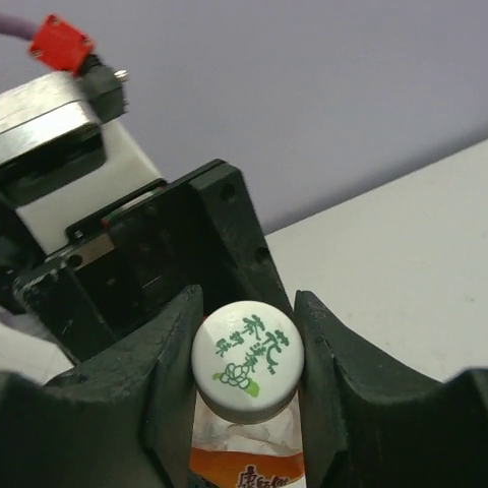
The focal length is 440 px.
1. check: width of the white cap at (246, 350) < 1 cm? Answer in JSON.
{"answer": false}
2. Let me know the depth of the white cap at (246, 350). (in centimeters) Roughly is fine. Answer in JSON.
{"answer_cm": 11}
